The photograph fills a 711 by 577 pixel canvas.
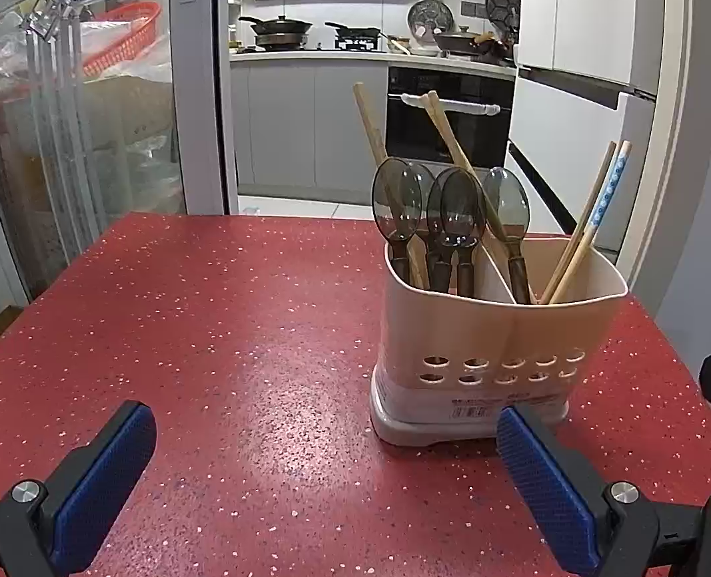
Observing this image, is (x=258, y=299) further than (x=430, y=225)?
Yes

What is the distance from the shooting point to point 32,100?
0.558m

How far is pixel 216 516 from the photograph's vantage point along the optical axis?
22.1cm

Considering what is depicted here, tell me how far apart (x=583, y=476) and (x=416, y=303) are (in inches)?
5.66

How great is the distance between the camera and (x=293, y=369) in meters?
0.341

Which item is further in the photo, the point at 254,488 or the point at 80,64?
the point at 80,64

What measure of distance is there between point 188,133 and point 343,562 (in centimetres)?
58.0

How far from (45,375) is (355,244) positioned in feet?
1.316

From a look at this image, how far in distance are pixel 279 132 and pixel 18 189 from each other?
1.430 m

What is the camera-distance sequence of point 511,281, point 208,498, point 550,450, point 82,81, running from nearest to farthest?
point 550,450 → point 208,498 → point 511,281 → point 82,81

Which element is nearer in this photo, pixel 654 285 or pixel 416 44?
pixel 654 285

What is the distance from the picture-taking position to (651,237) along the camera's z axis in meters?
0.451

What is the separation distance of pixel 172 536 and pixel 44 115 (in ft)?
2.580

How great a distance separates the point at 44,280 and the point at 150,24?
2.356 ft

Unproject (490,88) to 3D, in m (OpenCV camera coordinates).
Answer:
(0.642, -0.925, 1.681)

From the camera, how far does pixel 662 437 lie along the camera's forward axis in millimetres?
273

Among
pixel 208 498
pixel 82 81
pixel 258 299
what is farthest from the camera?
pixel 82 81

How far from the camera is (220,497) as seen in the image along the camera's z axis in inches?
9.18

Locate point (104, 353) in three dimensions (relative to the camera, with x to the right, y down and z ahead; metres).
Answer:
(-0.236, 0.062, 0.334)

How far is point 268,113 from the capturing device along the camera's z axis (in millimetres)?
1912

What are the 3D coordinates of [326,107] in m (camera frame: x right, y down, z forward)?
(-0.132, -0.876, 1.853)

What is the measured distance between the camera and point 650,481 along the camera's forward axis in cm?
23.8

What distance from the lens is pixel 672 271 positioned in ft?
1.525
